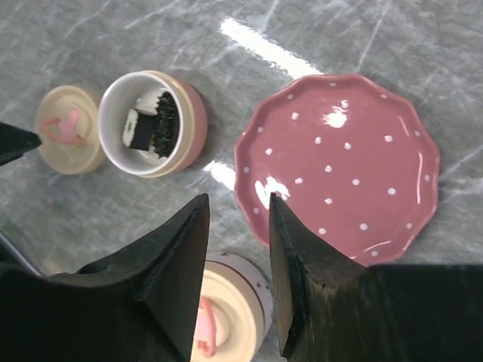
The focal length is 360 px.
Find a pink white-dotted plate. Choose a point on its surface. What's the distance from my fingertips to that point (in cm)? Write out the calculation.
Where the fingertips would meet: pixel (237, 202), depth ≈ 14.9 cm
Pink white-dotted plate: pixel (339, 145), depth ≈ 35.3 cm
Ahead = object depth − fingertip depth = 35.3 − 14.9 = 20.4 cm
Right of the fingertips ≈ 9.3 cm
Down from the fingertips ≈ -3.0 cm
Distance = √(ahead² + right² + down²) = √(20.4² + 9.3² + (-3.0)²) = 22.6 cm
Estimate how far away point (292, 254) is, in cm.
8.5
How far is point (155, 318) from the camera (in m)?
0.07
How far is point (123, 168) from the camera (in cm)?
38.7
